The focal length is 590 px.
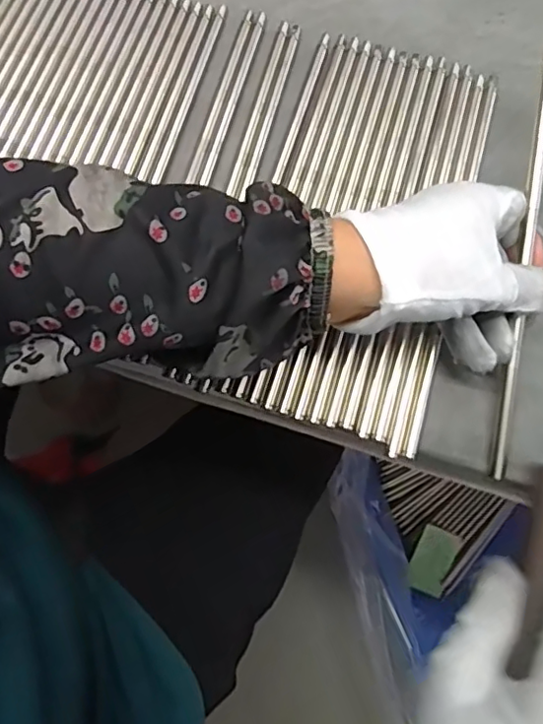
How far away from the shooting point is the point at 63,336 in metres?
0.235

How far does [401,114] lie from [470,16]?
0.289ft

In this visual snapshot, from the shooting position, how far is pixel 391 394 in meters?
0.293

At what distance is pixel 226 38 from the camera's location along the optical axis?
33.7cm

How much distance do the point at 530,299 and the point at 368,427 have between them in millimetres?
98

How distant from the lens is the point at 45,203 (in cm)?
20.6

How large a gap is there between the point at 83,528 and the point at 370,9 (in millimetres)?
402

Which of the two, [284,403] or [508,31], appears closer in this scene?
[284,403]

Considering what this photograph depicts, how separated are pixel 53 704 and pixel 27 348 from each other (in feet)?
0.509

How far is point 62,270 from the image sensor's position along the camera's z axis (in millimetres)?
210

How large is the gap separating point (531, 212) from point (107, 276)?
0.652ft

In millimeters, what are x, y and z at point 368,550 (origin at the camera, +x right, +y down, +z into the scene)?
(134, 242, 850)

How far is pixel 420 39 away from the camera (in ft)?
1.077

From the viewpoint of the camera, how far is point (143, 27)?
0.344 metres

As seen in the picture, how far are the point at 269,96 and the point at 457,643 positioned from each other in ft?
0.955

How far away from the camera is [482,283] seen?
0.238 m

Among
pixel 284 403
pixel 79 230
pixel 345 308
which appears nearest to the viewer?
pixel 79 230

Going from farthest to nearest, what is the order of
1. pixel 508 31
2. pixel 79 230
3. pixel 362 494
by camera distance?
pixel 362 494 > pixel 508 31 > pixel 79 230

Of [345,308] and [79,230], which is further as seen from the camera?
[345,308]

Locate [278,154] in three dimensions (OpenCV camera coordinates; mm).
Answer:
(4, -121, 322)

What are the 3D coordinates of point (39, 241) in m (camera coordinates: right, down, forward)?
(-0.081, -0.044, 0.206)

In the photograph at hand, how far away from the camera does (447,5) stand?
1.086 ft

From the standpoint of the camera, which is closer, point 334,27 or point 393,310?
point 393,310
